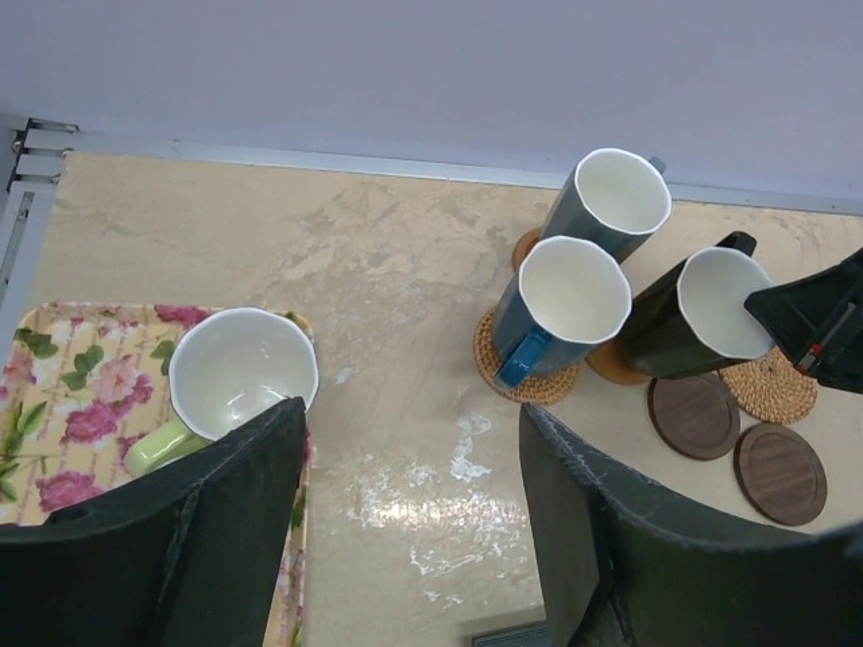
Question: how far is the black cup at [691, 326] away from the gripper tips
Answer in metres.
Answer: 0.272

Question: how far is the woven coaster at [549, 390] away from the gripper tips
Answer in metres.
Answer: 0.325

